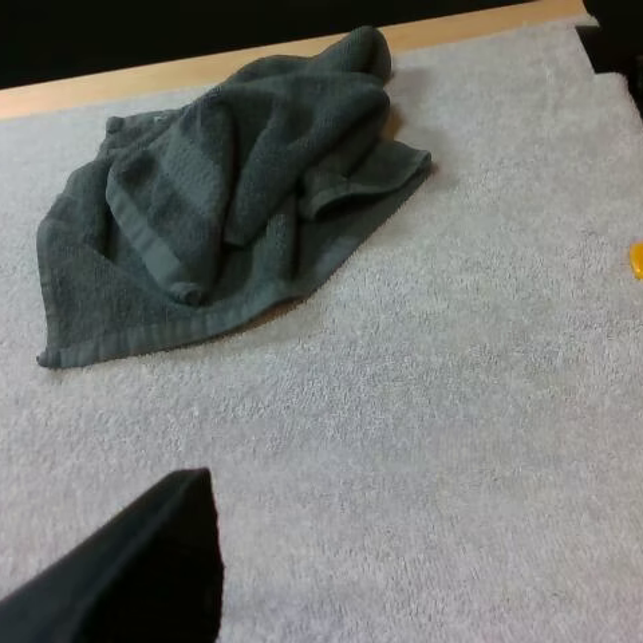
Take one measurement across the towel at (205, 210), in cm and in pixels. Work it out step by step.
True span ~ 23.1 cm
Edges: (40, 275), (383, 141)
Apparent span = sqrt((383 - 40)**2 + (275 - 141)**2) = 368 px
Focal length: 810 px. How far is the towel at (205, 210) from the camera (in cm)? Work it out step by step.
Distance = focal length * true span / apparent span = 810 * 23.1 / 368 = 50.8 cm
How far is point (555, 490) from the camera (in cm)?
36.4
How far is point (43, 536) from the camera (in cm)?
38.9
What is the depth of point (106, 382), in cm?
45.3
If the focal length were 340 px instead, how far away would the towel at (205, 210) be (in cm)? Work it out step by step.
Distance = focal length * true span / apparent span = 340 * 23.1 / 368 = 21.3 cm
